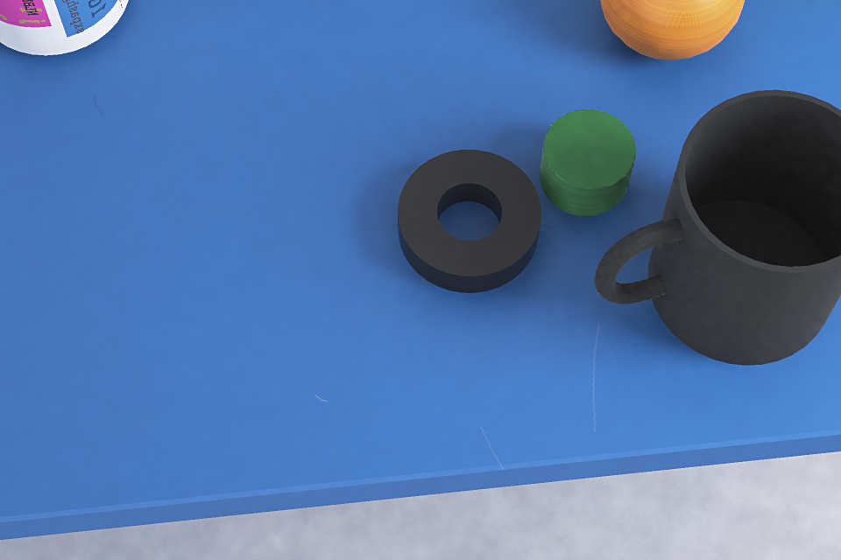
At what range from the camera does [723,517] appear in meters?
1.709

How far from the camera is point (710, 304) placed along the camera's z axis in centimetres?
72.5

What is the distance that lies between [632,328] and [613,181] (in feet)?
0.237

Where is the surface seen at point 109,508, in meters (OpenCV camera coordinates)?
(-0.144, 0.106, 0.738)

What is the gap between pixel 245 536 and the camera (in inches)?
66.89

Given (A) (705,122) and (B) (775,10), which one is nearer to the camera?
(A) (705,122)

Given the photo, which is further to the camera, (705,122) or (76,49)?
(76,49)

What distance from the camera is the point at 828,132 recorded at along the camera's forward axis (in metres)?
0.724

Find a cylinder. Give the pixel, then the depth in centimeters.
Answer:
(587, 162), 78.3 centimeters

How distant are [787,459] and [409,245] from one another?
106.5cm

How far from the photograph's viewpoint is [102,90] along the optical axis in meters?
0.835

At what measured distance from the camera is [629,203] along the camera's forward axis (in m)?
0.807

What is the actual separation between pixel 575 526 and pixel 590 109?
97.6 centimetres

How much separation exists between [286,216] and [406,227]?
6.5 centimetres

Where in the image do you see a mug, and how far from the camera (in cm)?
(758, 211), 80.0 cm

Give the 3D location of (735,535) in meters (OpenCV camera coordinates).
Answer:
(0.335, 0.272, 1.701)

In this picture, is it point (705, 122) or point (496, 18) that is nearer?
point (705, 122)

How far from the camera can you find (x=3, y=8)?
80.3 centimetres

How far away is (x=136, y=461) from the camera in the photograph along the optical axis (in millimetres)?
747
